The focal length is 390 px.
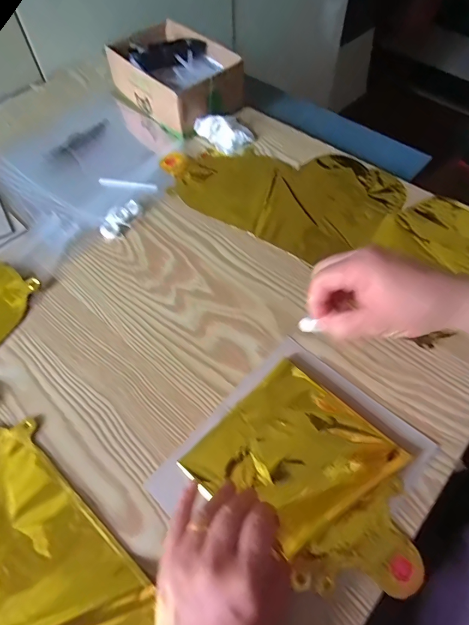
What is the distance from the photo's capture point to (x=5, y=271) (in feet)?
1.48

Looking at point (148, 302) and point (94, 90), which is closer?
point (148, 302)

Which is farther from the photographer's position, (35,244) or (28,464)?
(35,244)

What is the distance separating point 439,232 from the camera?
0.47 meters

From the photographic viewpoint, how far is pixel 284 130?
0.58 m

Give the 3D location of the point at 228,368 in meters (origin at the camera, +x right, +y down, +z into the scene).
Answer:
(-0.006, 0.055, 0.385)

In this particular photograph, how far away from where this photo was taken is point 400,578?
28.9 centimetres

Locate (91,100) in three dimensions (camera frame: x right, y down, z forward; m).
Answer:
(-0.236, -0.351, 0.650)

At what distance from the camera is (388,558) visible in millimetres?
295

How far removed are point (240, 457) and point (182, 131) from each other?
0.46 m

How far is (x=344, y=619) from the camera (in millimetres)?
280

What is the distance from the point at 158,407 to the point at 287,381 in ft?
0.40

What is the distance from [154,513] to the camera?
0.32 m

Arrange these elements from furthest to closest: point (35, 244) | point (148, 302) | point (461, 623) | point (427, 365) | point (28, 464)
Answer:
point (35, 244)
point (148, 302)
point (427, 365)
point (28, 464)
point (461, 623)

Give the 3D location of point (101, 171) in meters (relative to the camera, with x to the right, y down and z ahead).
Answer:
(-0.185, -0.196, 0.546)

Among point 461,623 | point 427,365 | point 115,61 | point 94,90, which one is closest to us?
point 461,623

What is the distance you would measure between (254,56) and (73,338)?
1.67 m

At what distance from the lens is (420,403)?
36.1 centimetres

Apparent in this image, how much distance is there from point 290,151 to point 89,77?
407 mm

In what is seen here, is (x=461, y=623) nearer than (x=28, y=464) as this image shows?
Yes

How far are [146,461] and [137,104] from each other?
1.778ft

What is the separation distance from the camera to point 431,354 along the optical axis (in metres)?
0.38

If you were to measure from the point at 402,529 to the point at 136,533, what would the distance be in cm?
20.8
